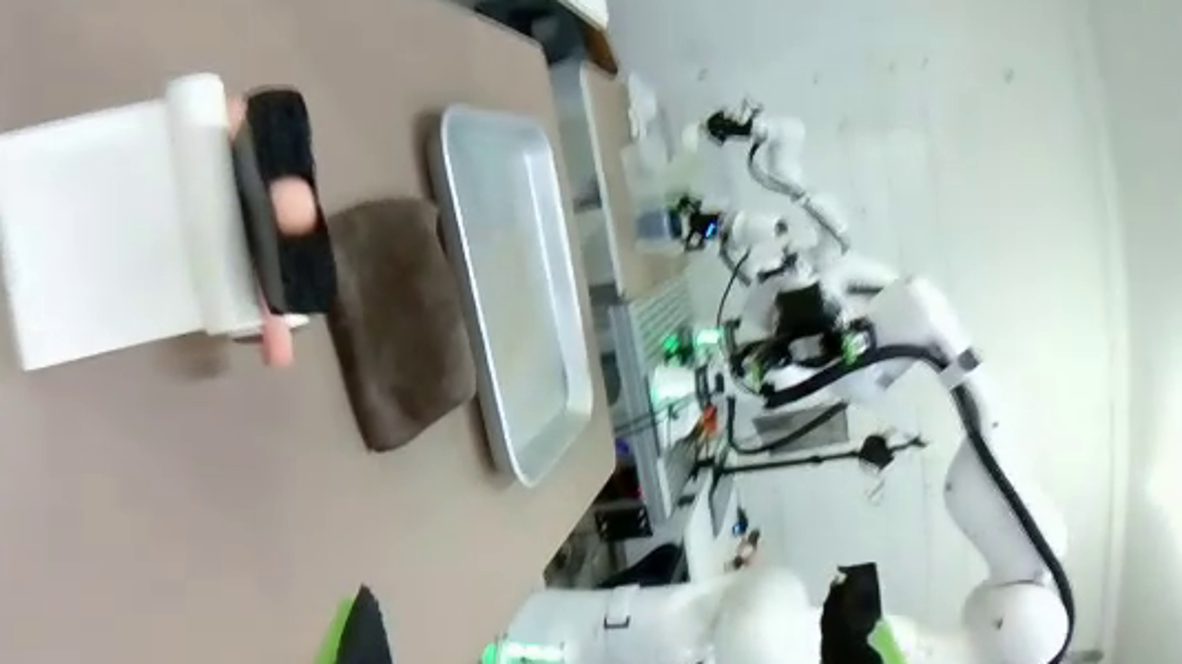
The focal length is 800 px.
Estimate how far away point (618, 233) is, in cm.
208.8
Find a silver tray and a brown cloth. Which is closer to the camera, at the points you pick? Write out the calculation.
Silver tray: pixel (492, 160), depth ≈ 84.5 cm
Brown cloth: pixel (395, 319), depth ≈ 58.2 cm
Comparison: 58.2 < 84.5
Closer: brown cloth
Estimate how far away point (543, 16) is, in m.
3.514
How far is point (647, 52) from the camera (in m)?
3.610
